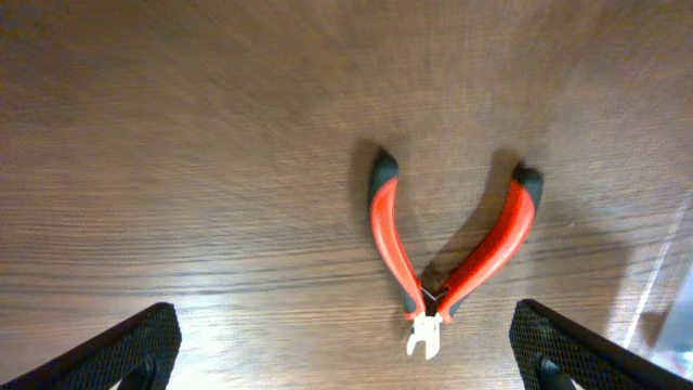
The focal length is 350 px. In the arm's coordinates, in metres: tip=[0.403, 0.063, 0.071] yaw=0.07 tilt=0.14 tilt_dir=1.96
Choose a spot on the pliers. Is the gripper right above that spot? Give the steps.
Pliers: pixel (492, 255)
Spot straight below the gripper: (353, 215)
Error right in the image: about 0.065 m
Error up in the image: about -0.015 m
Image right, in the arm's axes = (cos(yaw), sin(yaw)) = (cos(0.07), sin(0.07)) = (0.998, 0.070)
Image up, in the arm's axes = (-sin(yaw), cos(yaw)) = (-0.070, 0.998)
Move = error right * image right + error up * image up = 0.065 * (0.998, 0.070) + (-0.015) * (-0.070, 0.998) = (0.066, -0.010) m
Target = tip + move = (0.403, 0.063) + (0.066, -0.010) = (0.469, 0.053) m
Distance to move = sqrt(0.066^2 + (-0.010)^2) = 0.067 m
Lined up (within 0.02 m)? 0.067 >= 0.02, so no
